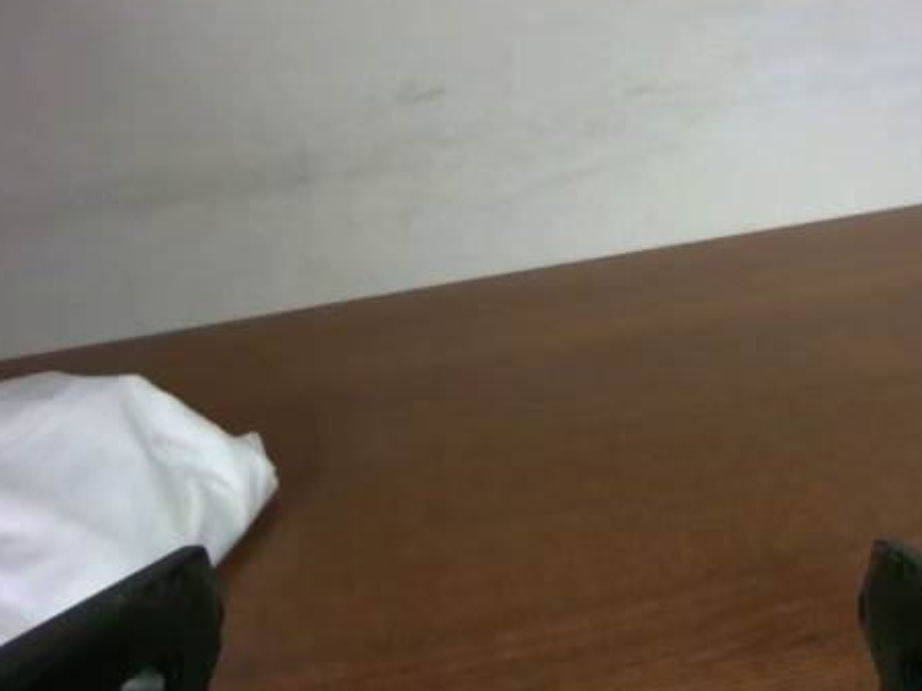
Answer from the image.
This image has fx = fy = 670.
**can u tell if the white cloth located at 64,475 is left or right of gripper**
It's left for the white cloth located at 64,475.

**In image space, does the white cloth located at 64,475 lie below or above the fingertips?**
The white cloth located at 64,475 appears above the fingertips in the camera image.

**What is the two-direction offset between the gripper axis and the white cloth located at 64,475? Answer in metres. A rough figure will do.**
It's 0.23 m to the left and 0.12 m down.

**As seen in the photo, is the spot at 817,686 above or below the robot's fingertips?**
In the photo, the spot at 817,686 is below the robot's fingertips.

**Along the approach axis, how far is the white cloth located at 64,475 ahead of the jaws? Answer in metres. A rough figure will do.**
About 0.18 m, forward only.

